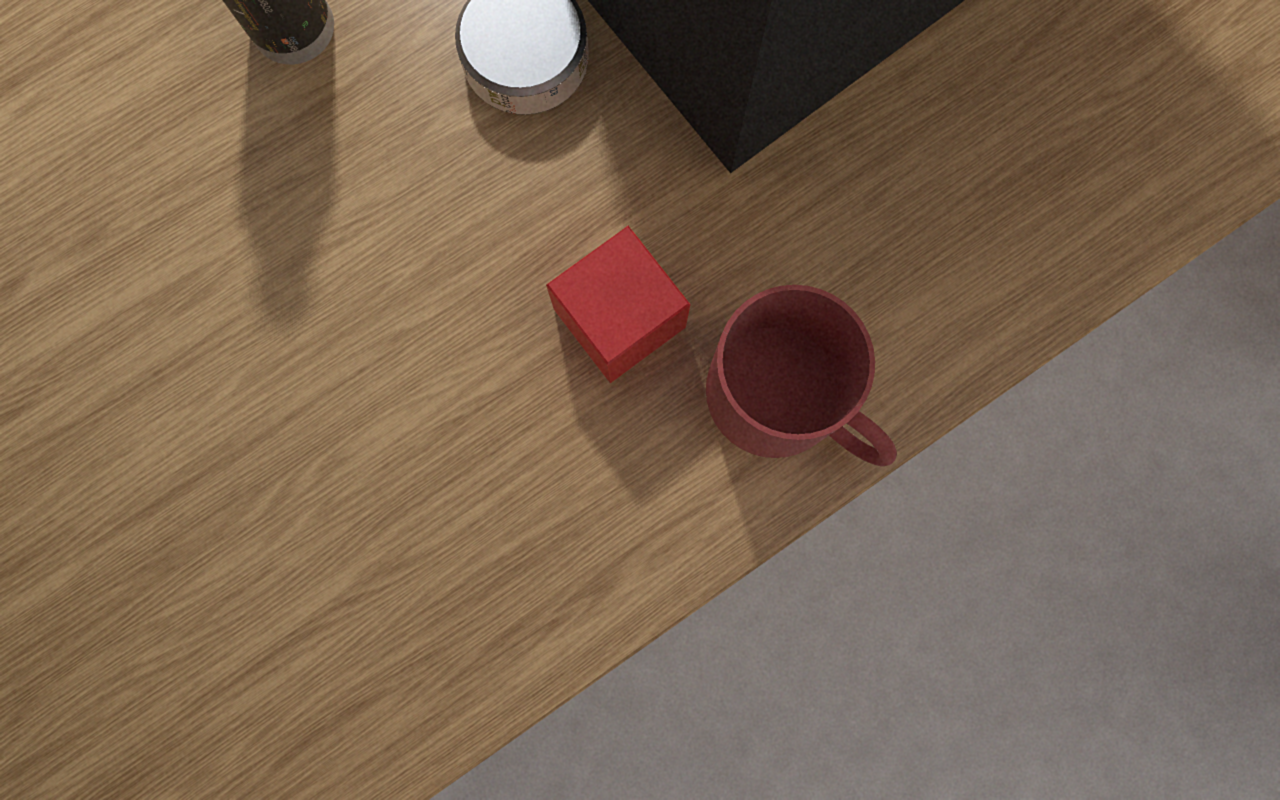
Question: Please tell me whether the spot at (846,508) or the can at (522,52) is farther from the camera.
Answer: Between the can at (522,52) and the spot at (846,508), the one that lies farther from the camera is the spot at (846,508).

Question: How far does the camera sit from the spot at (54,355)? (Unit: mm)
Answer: The picture puts the spot at (54,355) at a depth of 650 millimeters.

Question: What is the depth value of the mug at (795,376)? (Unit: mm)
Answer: As far as I can tell, the mug at (795,376) is 645 millimeters from the camera.

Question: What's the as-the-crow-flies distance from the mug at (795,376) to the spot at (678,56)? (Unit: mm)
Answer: Between the mug at (795,376) and the spot at (678,56), the distance is 210 millimeters.

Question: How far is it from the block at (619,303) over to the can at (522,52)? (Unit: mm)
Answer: Straight-line distance, the block at (619,303) to the can at (522,52): 185 millimeters.

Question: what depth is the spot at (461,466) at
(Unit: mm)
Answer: The spot at (461,466) appears at a camera distance of 639 millimeters.

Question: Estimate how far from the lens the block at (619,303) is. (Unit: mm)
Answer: The depth of the block at (619,303) is 594 millimeters.

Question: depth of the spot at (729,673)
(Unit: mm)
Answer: The z-distance from the camera to the spot at (729,673) is 1531 millimeters.

